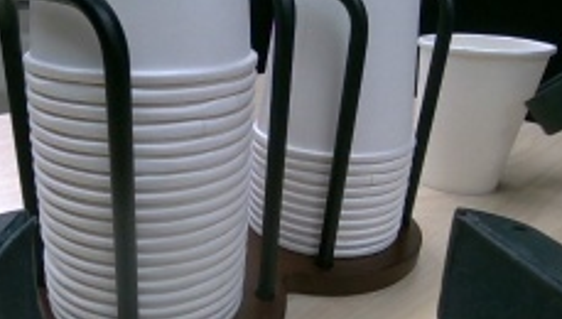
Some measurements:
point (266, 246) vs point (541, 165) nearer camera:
point (266, 246)
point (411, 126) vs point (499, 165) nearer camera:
point (411, 126)
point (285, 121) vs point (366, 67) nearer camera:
point (285, 121)
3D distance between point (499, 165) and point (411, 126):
143mm
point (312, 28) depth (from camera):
221mm
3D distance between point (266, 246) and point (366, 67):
82mm
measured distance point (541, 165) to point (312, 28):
280mm
